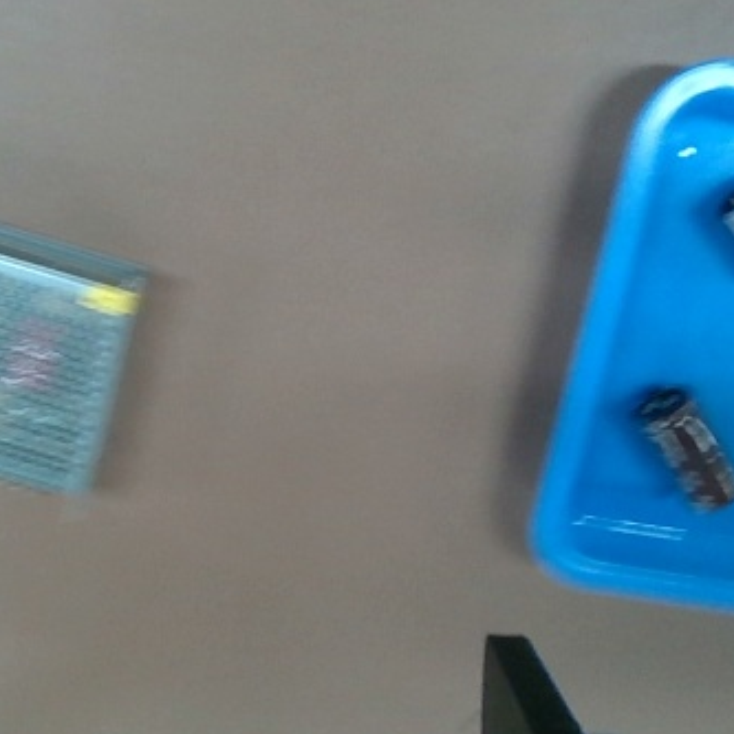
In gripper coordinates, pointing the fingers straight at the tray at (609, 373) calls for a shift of 18 cm to the right and 3 cm up.
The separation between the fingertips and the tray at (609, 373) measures 33 cm.
